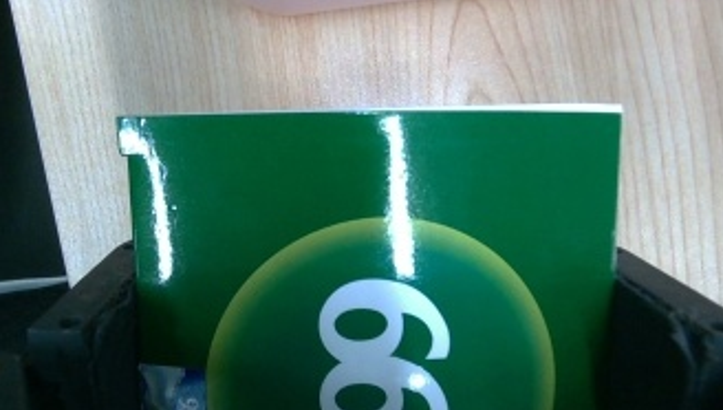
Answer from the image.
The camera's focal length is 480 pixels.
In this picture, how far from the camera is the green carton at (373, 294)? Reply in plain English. The depth is 2.9 inches.
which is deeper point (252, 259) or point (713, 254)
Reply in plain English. Point (713, 254), it's more distant.
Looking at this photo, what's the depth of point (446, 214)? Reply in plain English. Point (446, 214) sits about 2.9 inches away.
